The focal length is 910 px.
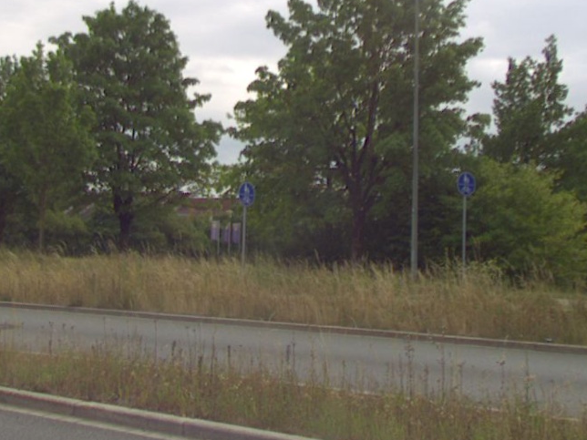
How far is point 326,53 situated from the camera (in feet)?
89.1

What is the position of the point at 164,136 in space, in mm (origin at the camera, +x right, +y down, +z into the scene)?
(-5380, -3381, 37382)

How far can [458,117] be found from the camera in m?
27.8

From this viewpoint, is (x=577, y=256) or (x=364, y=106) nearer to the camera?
(x=577, y=256)

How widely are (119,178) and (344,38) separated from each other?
12253 mm

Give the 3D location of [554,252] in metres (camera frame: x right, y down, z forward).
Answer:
(6.89, 0.84, 25.45)

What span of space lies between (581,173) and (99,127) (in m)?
21.3

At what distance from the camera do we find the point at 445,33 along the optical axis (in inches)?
1100

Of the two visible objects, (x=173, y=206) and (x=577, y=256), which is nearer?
(x=577, y=256)

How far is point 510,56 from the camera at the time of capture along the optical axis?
145ft

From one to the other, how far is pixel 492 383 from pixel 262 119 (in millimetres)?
20179

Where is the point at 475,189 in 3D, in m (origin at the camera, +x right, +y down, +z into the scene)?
(4.63, -0.78, 24.31)

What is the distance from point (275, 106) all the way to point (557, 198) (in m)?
9.24

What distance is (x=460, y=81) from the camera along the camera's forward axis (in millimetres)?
26175

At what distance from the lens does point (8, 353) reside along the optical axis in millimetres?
10028

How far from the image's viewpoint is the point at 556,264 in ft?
85.3

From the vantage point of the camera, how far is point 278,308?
14.8 metres

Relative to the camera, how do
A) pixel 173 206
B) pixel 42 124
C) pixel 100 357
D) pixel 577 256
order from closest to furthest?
pixel 100 357, pixel 577 256, pixel 42 124, pixel 173 206

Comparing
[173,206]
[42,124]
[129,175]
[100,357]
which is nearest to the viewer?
[100,357]

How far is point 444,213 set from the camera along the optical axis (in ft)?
87.1

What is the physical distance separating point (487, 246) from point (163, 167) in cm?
1542

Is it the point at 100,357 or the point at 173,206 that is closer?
the point at 100,357

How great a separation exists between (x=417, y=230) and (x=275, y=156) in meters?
6.03
